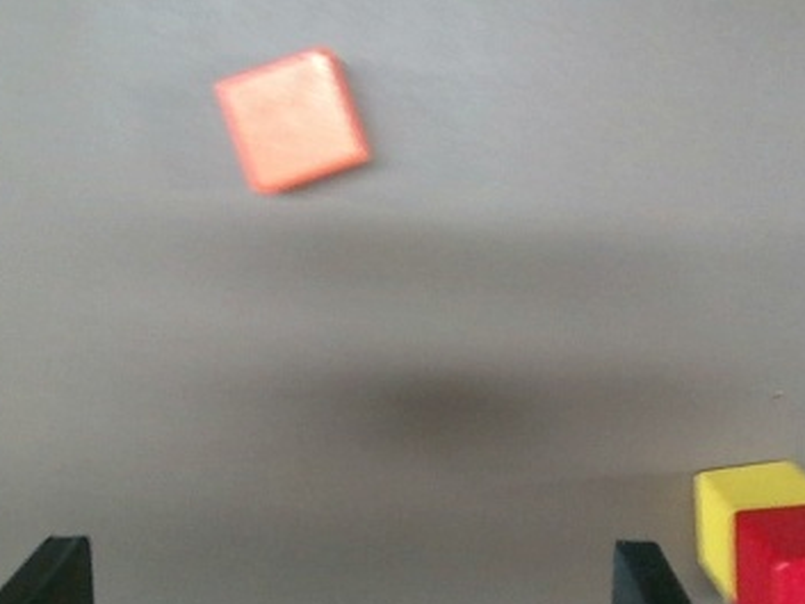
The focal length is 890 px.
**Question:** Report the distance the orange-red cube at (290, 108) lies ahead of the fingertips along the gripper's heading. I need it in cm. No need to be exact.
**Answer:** Approximately 22 centimetres.

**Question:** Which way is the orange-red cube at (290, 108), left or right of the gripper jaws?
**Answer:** Left.

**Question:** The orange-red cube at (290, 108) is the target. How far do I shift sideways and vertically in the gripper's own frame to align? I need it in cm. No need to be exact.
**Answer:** Left: 4 centimetres, up: 9 centimetres.

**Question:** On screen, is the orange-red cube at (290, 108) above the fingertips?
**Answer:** Yes.

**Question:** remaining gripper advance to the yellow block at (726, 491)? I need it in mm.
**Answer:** Approximately 255 millimetres.

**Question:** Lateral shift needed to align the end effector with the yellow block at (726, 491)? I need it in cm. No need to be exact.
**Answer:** Right: 16 centimetres.

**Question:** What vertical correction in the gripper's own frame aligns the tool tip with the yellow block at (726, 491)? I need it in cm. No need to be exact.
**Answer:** Down: 9 centimetres.

